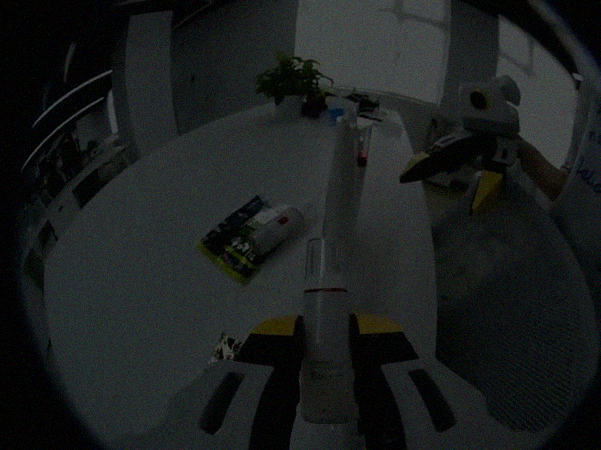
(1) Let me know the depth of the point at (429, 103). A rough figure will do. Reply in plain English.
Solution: The range from the camera to the point at (429, 103) is 1655 millimeters.
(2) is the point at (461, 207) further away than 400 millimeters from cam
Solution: No
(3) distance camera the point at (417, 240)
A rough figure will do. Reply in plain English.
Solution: The point at (417, 240) has a depth from the camera of 294 millimeters.
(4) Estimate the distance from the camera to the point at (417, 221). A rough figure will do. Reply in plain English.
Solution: From where the picture was taken, the point at (417, 221) is about 327 millimeters away.
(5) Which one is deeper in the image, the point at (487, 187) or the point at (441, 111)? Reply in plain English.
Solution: Measured from the camera, the farther of the point at (441, 111) and the point at (487, 187) is the point at (441, 111).
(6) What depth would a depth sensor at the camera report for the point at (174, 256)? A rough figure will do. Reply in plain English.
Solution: The distance from the camera to the point at (174, 256) is 247 millimeters.
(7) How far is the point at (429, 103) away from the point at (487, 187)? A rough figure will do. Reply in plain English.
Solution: Between the point at (429, 103) and the point at (487, 187), the distance is 2338 millimeters.
